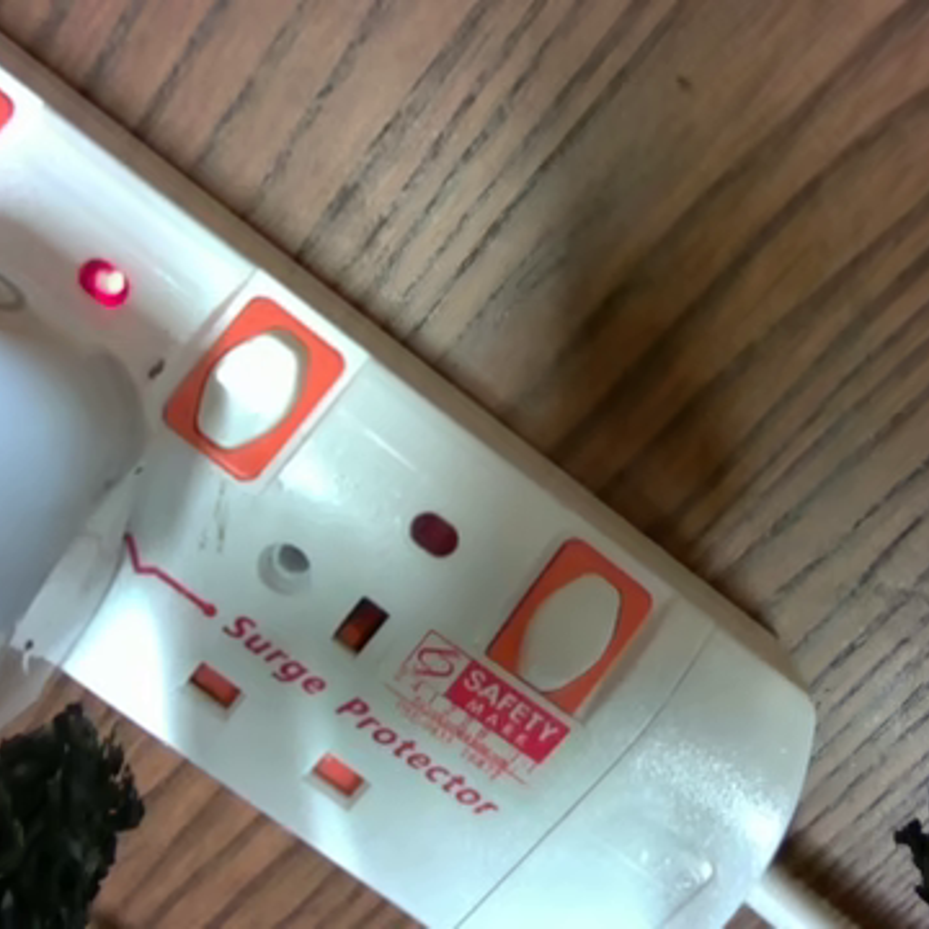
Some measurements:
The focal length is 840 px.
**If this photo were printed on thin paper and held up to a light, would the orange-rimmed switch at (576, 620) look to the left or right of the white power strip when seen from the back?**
left

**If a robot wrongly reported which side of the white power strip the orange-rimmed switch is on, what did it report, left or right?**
left

